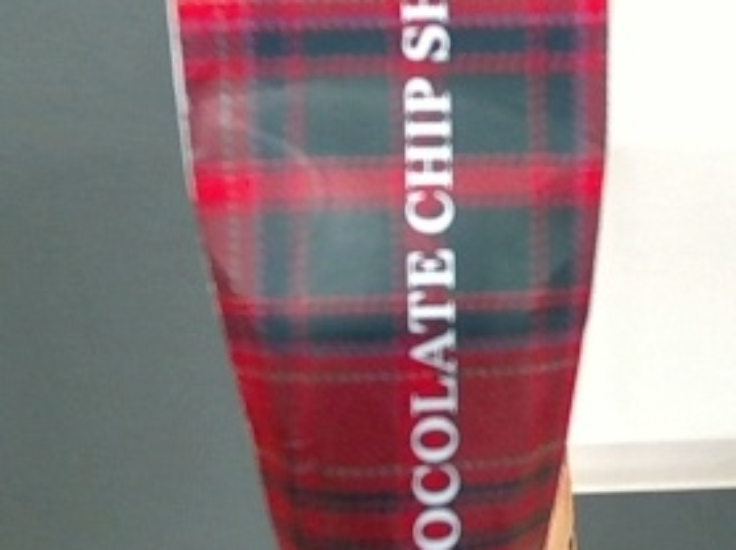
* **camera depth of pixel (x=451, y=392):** 3.9 in
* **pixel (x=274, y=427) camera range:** 4.0 in
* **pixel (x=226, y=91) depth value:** 3.7 in
